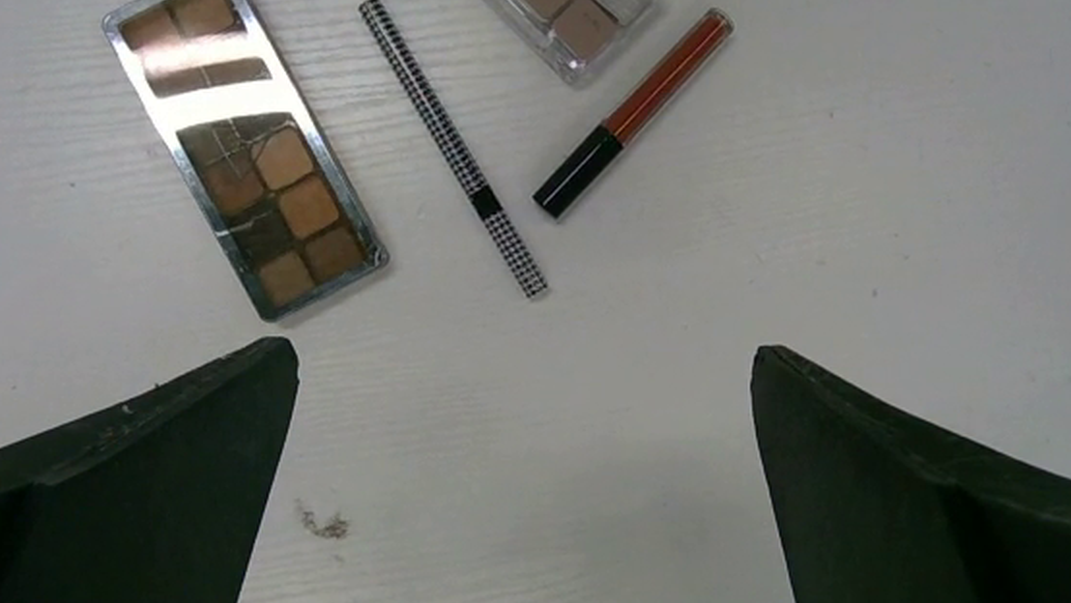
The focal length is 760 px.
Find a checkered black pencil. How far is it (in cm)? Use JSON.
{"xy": [455, 147], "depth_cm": 29.0}
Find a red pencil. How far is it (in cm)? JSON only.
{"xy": [636, 114], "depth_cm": 29.0}
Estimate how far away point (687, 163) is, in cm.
30.1
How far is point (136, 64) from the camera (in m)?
0.28
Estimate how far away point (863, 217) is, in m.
0.31
